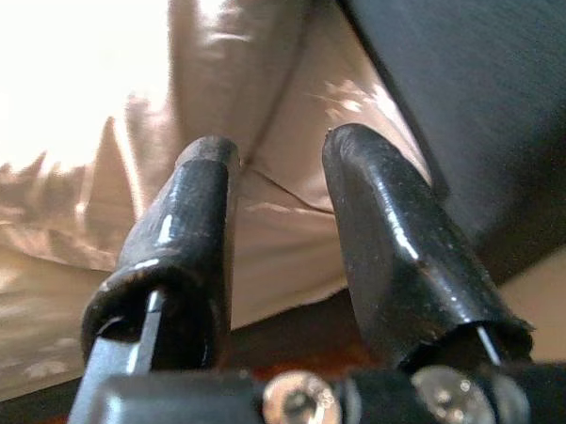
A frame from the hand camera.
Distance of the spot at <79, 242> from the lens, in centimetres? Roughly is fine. 33
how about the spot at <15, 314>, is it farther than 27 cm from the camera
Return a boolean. true
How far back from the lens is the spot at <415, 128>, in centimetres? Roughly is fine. 42
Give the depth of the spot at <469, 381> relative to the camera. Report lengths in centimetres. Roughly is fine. 6
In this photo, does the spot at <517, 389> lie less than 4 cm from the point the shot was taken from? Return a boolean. false
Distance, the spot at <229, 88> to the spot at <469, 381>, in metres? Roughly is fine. 0.34
